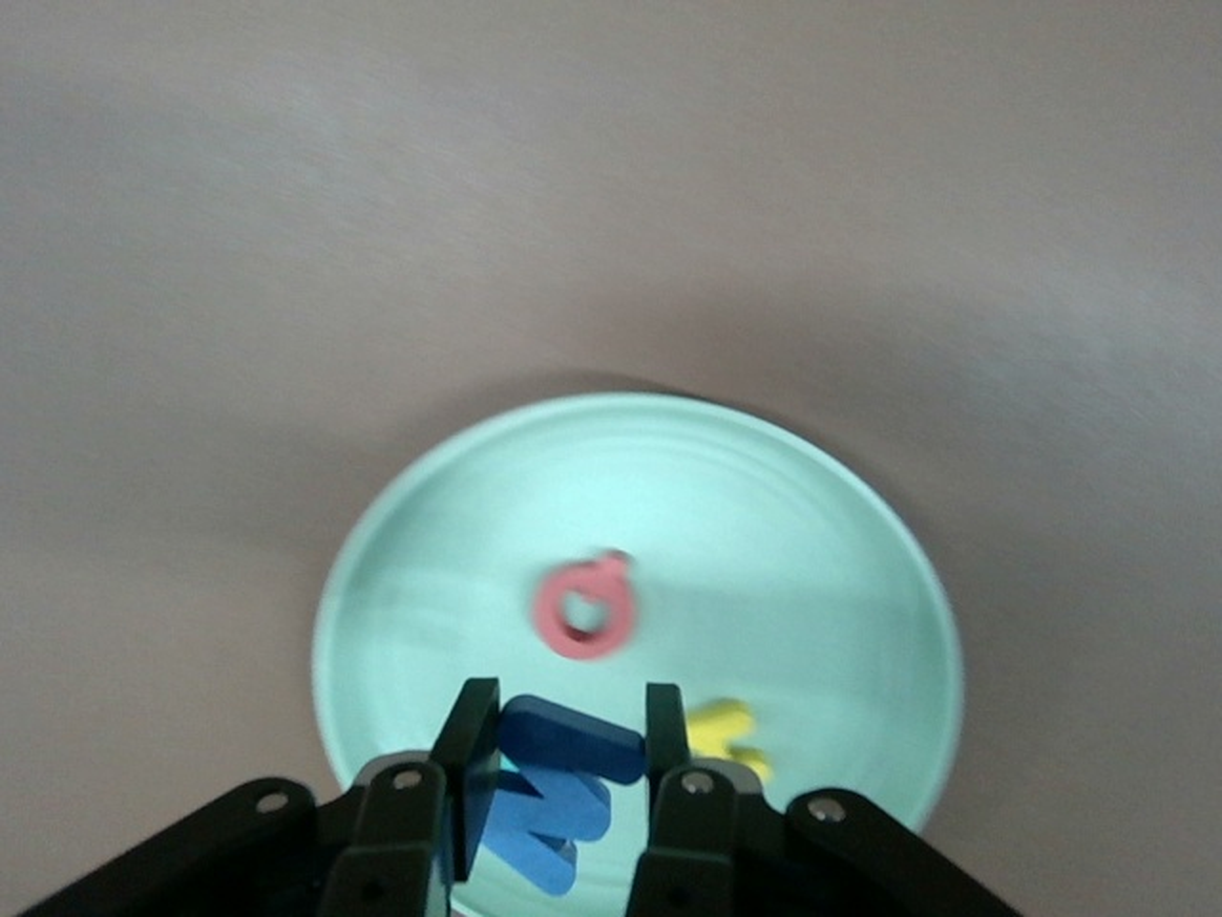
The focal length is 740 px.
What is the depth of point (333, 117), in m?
0.214
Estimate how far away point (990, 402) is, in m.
0.227
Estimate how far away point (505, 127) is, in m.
0.212
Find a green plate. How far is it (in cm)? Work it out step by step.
Position in the image: (791, 600)
Edges: (329, 576), (953, 623)
Apparent size = √((953 - 329)² + (623 - 576)²) = 626 px
True size ≈ 18.7 cm
Distance from the camera = focal length × true size / apparent size = 740 × 18.7 / 626 = 22.1 cm
